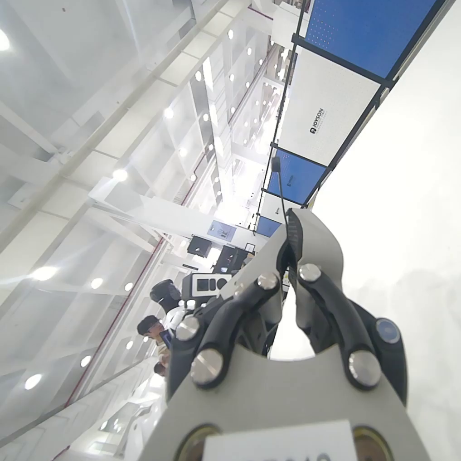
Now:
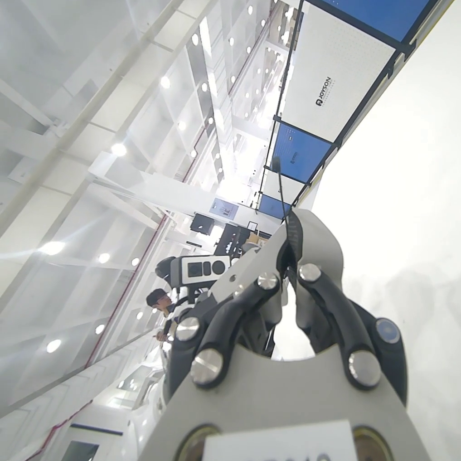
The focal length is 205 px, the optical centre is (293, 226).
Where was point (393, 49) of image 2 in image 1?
[379, 84]
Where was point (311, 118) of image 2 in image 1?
[305, 144]
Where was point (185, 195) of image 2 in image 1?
[183, 218]
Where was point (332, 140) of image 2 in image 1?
[326, 164]
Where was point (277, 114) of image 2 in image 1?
[274, 141]
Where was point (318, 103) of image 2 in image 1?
[312, 131]
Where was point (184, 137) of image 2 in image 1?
[184, 163]
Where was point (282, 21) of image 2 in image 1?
[278, 60]
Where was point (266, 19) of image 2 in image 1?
[264, 58]
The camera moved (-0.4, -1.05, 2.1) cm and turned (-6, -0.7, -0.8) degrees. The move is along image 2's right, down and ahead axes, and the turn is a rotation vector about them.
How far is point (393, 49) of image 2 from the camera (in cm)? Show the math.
Same point in image 1: (379, 84)
Lens distortion: small
Without the rotation = (379, 84) rotated by (6, 0.7, 0.8) degrees = (392, 50)
Parallax in x = 392 - 393 = -1 px, too small to triangulate
Depth ~ 198.3 cm
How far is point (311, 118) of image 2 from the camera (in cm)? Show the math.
Same point in image 1: (305, 144)
Lens distortion: small
Without the rotation = (305, 144) rotated by (6, 0.7, 0.8) degrees = (310, 118)
Parallax in x = 310 - 311 = -1 px, too small to triangulate
Depth ~ 291.7 cm
